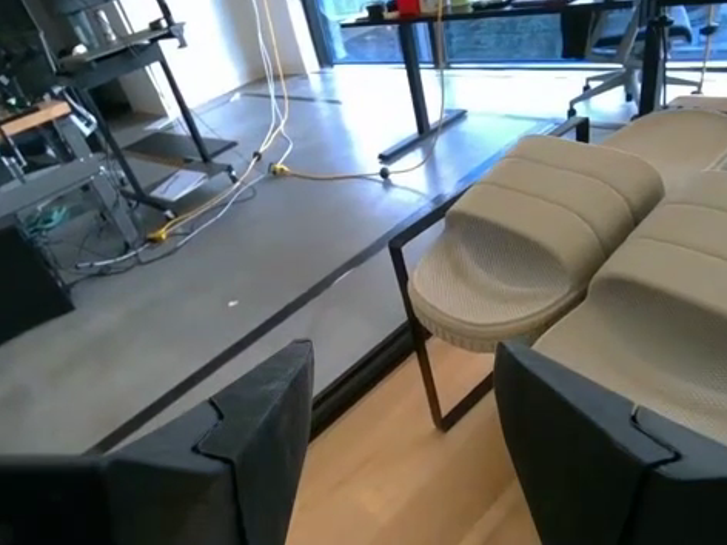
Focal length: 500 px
In camera coordinates, the surface at column 310, row 448 has a depth of forty-one centimetres.
The straight-line distance between the surface at column 133, row 116 and the surface at column 390, row 177 is three hundred twenty-nine centimetres.
distance from the surface at column 310, row 448 to the surface at column 712, row 114 is roughly thirty-eight centimetres
The surface at column 712, row 114 is at a depth of thirty-four centimetres.
From the lens, the surface at column 133, row 116 is about four hundred eighty-two centimetres away.
Seen from the camera, of the surface at column 188, row 199 and the surface at column 321, row 219 the further one is the surface at column 188, row 199.
The estimated distance from the surface at column 188, row 199 to the surface at column 670, row 393 is three hundred seventeen centimetres.
